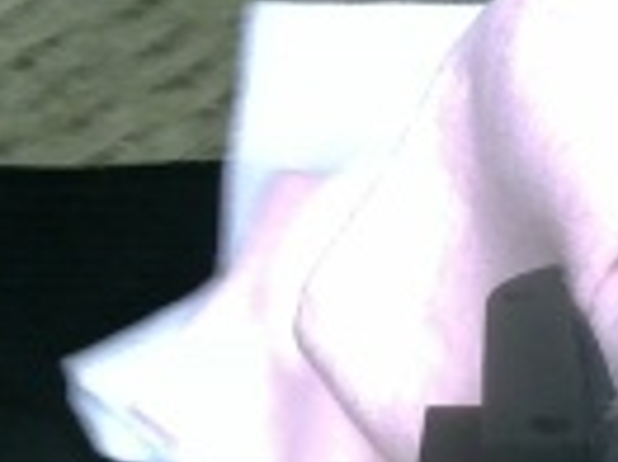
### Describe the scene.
Overexposed white and pale pink shapes fill much of the view, and it is hard to tell what they are. Behind them are a black area and a textured greenish-tan surface, and a dark grey part, probably the gripper, shows at the lower right.

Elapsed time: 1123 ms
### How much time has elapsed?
The elapsed time is 1123 ms.

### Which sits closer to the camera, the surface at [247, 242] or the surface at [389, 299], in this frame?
The surface at [389, 299] is closer.

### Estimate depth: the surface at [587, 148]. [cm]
Somewhere near 11.6 centimeters.

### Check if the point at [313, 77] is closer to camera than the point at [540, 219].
no

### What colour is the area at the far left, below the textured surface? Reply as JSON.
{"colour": "black"}

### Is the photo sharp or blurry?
The photo is blurry, with its bright areas washed out.

